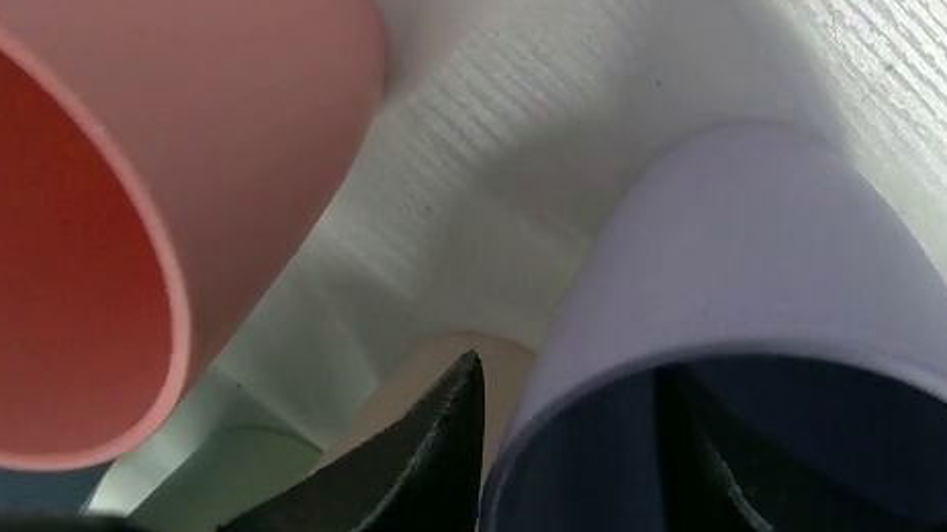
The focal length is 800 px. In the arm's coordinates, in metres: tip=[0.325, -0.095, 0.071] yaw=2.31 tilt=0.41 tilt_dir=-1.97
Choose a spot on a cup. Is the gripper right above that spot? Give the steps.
Cup: pixel (751, 264)
Spot straight below the gripper: (567, 369)
Error right in the image ≈ 0.029 m
Error up in the image ≈ 0.037 m
Image right, in the arm's axes = (cos(yaw), sin(yaw)) = (cos(2.31), sin(2.31)) = (-0.674, 0.739)
Image up, in the arm's axes = (-sin(yaw), cos(yaw)) = (-0.739, -0.674)
Move = error right × image right + error up × image up = 0.029 × (-0.674, 0.739) + 0.037 × (-0.739, -0.674) = (-0.047, -0.004) m
New position = tip + move = (0.325, -0.095) + (-0.047, -0.004) = (0.278, -0.099) m
Length of the move = √((-0.047)² + (-0.004)²) = 0.047 m
Lined up (within 0.02 m)? 0.047 ≥ 0.02, so no
